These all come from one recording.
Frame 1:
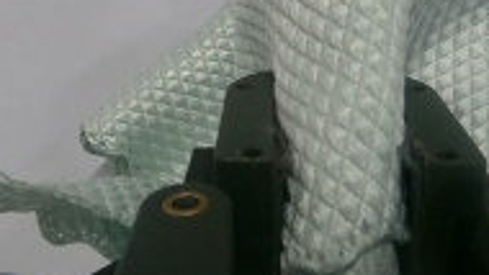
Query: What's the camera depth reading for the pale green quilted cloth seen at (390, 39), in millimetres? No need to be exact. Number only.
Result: 82
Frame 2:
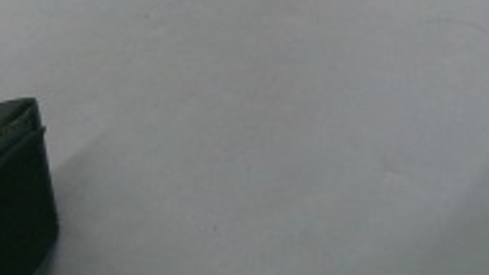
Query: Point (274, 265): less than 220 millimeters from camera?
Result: Yes
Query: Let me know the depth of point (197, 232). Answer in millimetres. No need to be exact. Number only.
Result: 93
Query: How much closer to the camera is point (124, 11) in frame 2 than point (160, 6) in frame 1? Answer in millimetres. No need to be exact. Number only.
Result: 38
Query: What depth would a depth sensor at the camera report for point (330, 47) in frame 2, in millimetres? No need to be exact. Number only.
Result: 106
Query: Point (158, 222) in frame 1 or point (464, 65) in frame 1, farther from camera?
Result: point (464, 65) in frame 1
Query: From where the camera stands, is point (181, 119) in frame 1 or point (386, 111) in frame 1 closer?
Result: point (386, 111) in frame 1
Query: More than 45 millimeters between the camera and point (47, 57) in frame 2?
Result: Yes
